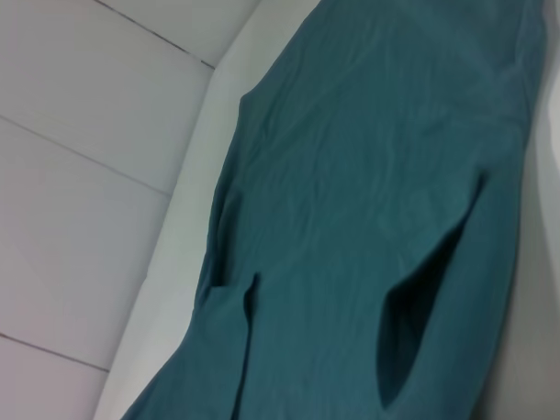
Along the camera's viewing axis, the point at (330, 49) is 24 in out.
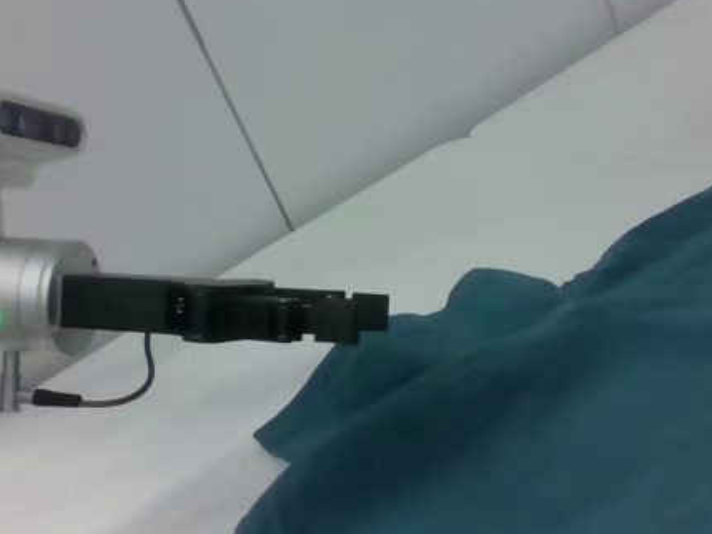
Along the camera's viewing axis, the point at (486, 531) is 16 in out.
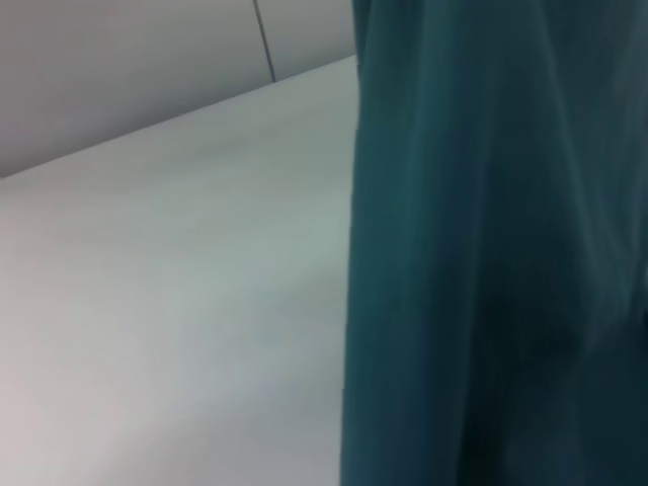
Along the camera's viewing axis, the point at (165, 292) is 15 in out.
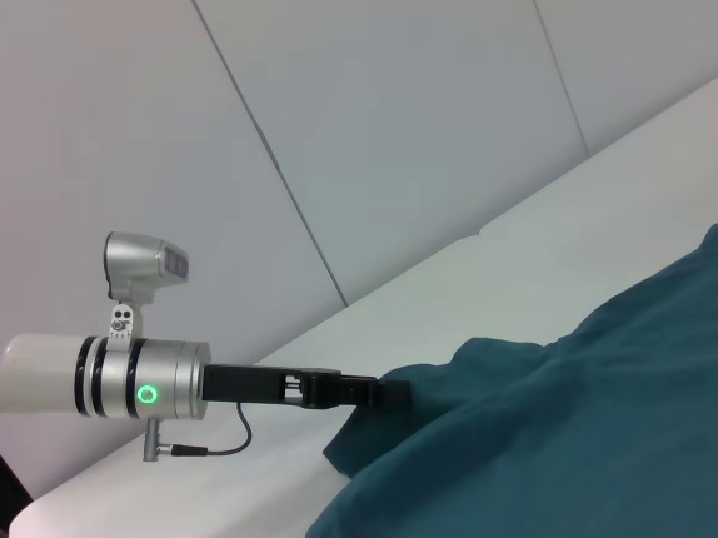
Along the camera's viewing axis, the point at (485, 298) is 28 in out.
